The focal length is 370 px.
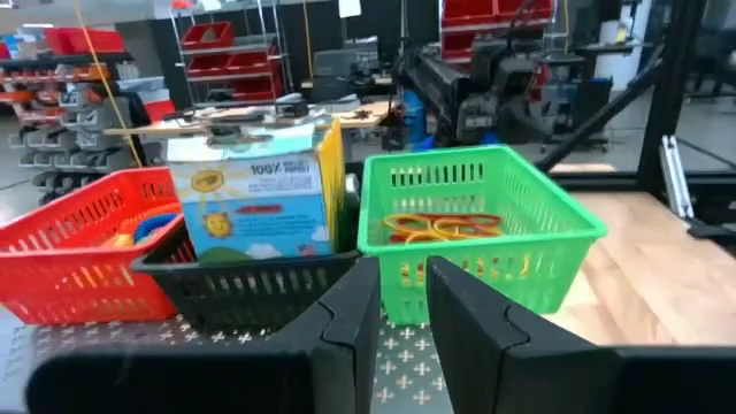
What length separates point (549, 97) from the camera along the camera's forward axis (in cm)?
349.8

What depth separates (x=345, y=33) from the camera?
4147mm

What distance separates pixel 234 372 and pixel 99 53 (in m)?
3.01

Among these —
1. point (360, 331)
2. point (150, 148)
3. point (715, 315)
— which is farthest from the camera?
point (150, 148)

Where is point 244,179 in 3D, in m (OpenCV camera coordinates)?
(-0.067, -0.016, 0.197)

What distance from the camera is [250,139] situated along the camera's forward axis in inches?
7.71

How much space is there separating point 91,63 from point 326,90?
4.896 feet

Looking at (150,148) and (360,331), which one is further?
(150,148)

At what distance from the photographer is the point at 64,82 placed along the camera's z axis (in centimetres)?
240.0

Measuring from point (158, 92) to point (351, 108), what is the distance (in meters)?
1.33

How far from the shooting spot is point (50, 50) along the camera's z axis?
2.33 meters

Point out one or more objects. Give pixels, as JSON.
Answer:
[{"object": "black basket", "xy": [248, 286]}, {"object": "red basket", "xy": [69, 265]}]

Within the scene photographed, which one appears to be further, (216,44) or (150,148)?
(216,44)

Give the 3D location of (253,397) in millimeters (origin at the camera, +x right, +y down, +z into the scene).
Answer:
(-11, 18, 35)

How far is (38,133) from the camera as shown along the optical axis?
2.56m

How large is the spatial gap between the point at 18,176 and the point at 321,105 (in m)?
2.80

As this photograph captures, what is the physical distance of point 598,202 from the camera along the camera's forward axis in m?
0.68

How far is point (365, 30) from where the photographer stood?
407.9cm
